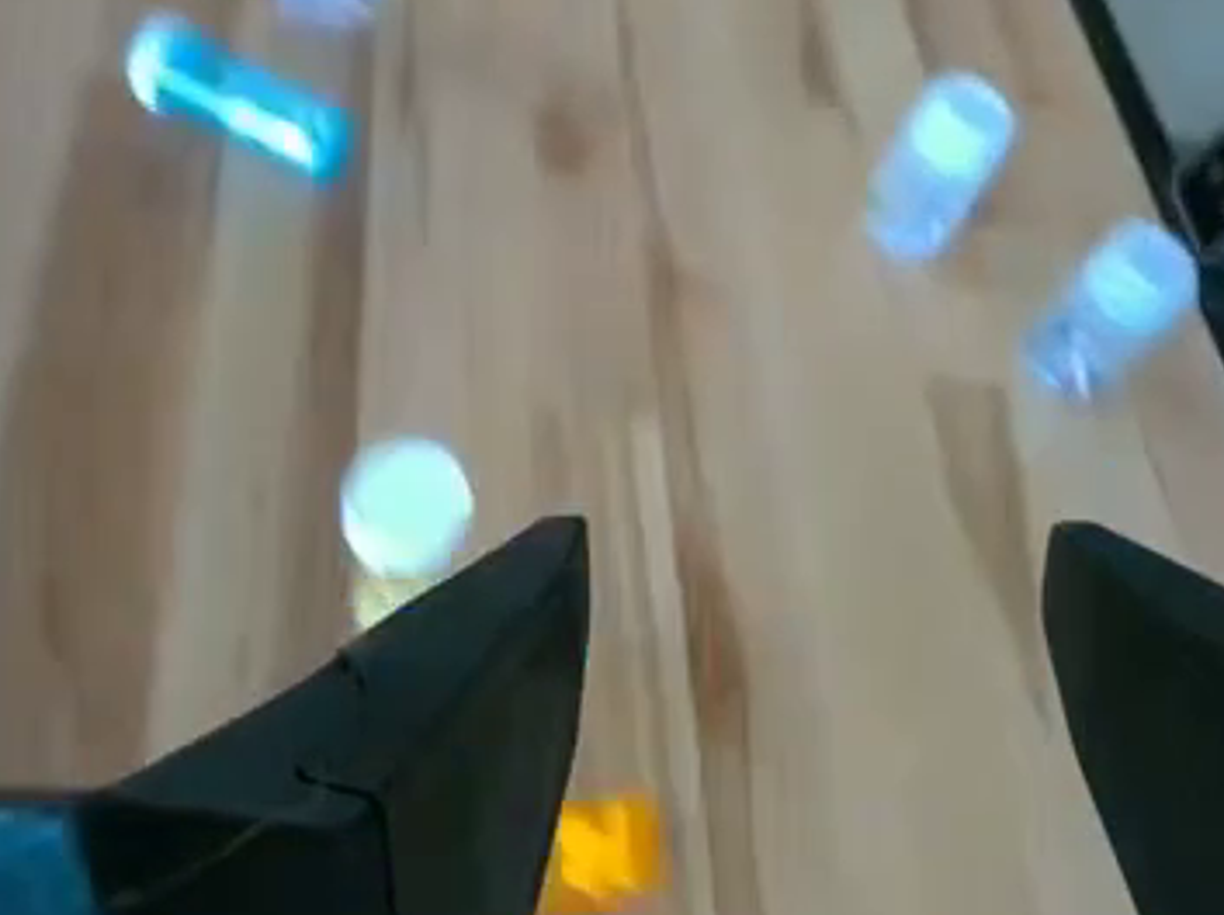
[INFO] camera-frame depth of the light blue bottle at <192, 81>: 34.0 centimetres
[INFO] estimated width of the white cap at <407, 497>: 2.7 centimetres
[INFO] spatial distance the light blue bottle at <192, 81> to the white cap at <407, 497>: 18.0 centimetres
